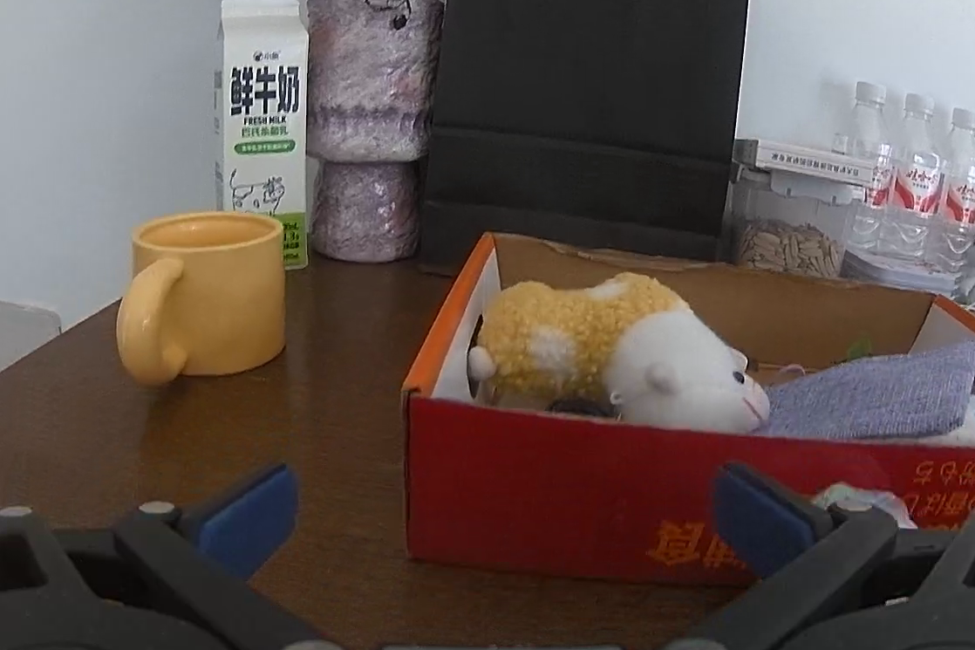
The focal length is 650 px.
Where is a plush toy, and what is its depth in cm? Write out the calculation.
Location: (628, 344)
Edges: (484, 314), (746, 373)
Span in the image = √((746 − 484)² + (373 − 314)²) = 269 px
True span ≈ 12.2 cm
Distance = focal length × true span / span in the image = 650 × 12.2 / 269 = 29.5 cm
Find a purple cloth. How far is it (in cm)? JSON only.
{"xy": [889, 395], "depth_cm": 22.3}
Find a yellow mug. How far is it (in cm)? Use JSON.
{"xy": [206, 297], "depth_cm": 33.0}
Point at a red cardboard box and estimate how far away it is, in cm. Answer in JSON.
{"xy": [516, 489], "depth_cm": 21.0}
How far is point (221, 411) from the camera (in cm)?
31.6
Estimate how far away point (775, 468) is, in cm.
19.7
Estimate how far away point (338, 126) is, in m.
0.53
